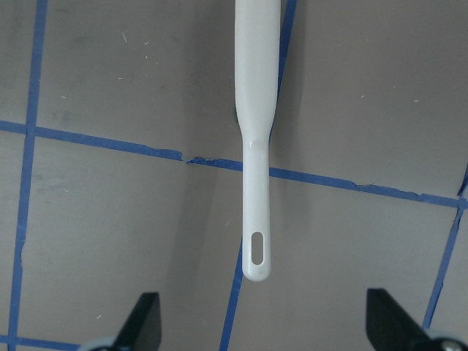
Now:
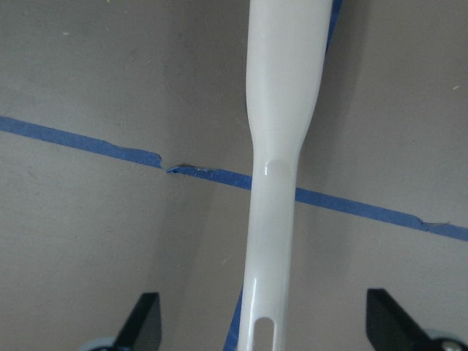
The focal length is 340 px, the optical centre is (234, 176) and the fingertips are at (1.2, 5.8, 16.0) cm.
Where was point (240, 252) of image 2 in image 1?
[237, 216]
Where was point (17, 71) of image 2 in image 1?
[88, 103]
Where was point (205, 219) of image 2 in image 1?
[212, 193]
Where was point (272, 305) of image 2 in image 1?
[260, 224]
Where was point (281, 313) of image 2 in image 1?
[266, 229]
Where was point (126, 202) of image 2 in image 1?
[159, 186]
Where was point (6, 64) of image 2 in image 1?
[81, 99]
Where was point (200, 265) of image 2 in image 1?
[211, 227]
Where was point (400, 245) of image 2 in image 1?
[343, 201]
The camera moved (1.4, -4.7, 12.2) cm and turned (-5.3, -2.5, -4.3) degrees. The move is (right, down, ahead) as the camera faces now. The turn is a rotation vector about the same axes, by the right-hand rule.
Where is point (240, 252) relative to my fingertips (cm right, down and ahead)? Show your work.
Same point in image 1: (237, 216)
Lens distortion: small
With the camera's turn undone = (237, 216) rotated by (5.3, 2.5, 4.3) degrees = (250, 185)
Parallax in y = 185 - 252 = -67 px
Pixels from centre = 185 - 176 = 9 px
Depth = (focal length * move down - pixels from centre * move ahead) / parallax = (340 * (-4.7) - 9 * 12.2) / (-67) = (-1598 - 109.8) / (-67) = -1707.8 / (-67) = 25.5 cm
Right of the camera = (x - centre x) * depth / focal length = (240 - 234) * 25.5 / 340 = 0.5 cm
Down from the camera = (y - centre y) * depth / focal length = (252 - 176) * 25.5 / 340 = 5.7 cm
Offset = (right, down, depth) - fingertips = (0.5, 5.7, 25.5) - (1.2, 5.8, 16.0) = (-0.7, -0.1, 9.5) cm
Between the fingers? no
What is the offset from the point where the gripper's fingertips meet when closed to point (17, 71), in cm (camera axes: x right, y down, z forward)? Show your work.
Same point in image 1: (88, 103)
Lens distortion: small
With the camera's turn undone = (88, 103) rotated by (5.3, 2.5, 4.3) degrees = (109, 61)
Parallax in x = 109 - 17 = 92 px
Pixels from centre = 109 - 234 = -125 px
Depth = (focal length * move right - pixels from centre * move ahead) / parallax = (340 * 1.4 - (-125) * 12.2) / 92 = (476 - (-1525)) / 92 = 2001 / 92 = 21.8 cm
Right of the camera ~ -14.1 cm
Down from the camera ~ -6.8 cm
Offset = (right, down, depth) - fingertips = (-14.1, -6.8, 21.8) - (1.2, 5.8, 16.0) = (-15.3, -12.6, 5.8) cm
Between the fingers? no
